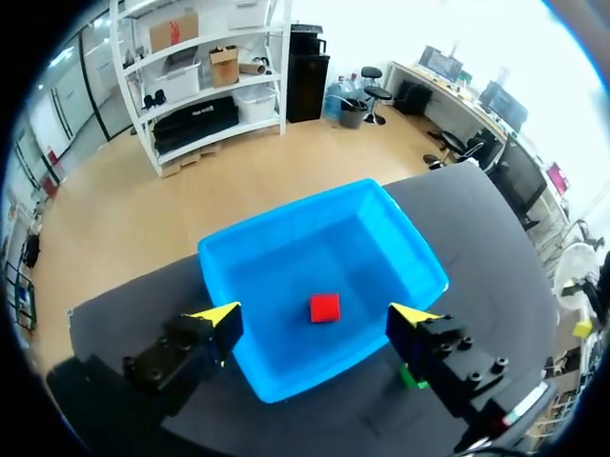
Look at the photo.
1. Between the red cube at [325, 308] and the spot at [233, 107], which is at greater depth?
The spot at [233, 107]
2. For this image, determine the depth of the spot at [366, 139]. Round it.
5 ft
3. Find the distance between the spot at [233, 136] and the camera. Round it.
5 ft
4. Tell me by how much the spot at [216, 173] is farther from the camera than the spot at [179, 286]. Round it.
3 ft
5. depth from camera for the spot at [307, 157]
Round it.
5 ft
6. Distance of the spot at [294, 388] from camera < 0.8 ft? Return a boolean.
True
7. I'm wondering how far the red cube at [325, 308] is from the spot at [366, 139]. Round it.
6 ft
